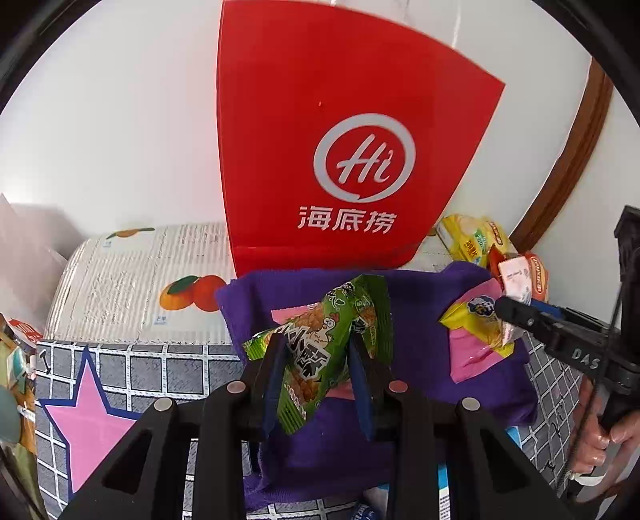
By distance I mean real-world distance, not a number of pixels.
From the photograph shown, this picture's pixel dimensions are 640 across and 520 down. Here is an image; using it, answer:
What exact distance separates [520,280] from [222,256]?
0.319 m

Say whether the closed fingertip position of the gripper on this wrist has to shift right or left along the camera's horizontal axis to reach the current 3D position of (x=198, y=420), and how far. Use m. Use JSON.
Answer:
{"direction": "left", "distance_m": 0.038}

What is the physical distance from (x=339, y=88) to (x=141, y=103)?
227 mm

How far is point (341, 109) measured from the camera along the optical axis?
0.453 feet

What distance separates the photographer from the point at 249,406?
2.76 inches

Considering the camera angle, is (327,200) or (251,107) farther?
(327,200)

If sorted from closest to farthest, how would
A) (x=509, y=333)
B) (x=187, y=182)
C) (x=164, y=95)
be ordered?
(x=509, y=333)
(x=164, y=95)
(x=187, y=182)

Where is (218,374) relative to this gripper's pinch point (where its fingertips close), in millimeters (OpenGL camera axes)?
(-90, -55, -73)

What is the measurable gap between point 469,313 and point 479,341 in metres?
0.035

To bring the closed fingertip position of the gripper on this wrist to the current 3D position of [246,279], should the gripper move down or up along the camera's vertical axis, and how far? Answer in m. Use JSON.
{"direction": "up", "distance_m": 0.033}

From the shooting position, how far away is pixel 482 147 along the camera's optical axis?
0.978ft

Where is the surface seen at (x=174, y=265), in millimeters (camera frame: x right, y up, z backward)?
(-177, 15, -272)

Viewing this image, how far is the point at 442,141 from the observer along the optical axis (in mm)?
162

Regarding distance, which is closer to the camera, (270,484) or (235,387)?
(235,387)

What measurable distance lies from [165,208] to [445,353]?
409 millimetres

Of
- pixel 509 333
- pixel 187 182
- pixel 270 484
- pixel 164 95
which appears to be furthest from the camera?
pixel 187 182

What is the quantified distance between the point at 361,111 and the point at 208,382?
25.4cm

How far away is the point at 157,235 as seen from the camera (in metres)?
0.292

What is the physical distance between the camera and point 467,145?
0.168 metres

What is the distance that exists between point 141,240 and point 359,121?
31.5cm

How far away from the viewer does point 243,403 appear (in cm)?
7.1

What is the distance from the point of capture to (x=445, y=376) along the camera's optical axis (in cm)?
23.4

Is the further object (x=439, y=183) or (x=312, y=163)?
(x=439, y=183)

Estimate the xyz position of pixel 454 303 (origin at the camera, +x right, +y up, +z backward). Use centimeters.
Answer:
(17.2, -3.1, -27.0)

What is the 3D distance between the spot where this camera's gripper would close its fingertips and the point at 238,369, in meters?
0.119

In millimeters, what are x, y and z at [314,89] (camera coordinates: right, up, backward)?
(-1, 121, -124)

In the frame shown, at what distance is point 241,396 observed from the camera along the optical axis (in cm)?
7.1
